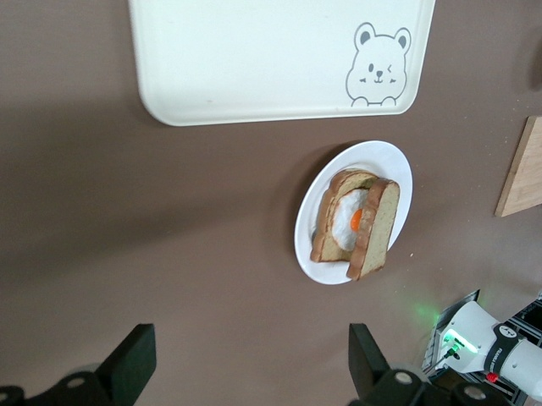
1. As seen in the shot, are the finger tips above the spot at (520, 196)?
No
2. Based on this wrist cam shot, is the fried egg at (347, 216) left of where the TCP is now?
No
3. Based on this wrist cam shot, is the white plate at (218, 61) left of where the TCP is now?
Yes
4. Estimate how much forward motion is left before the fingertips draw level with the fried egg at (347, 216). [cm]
29.2 cm
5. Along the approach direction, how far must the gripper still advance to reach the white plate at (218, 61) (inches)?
6.9 in
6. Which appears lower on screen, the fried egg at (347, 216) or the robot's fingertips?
The robot's fingertips
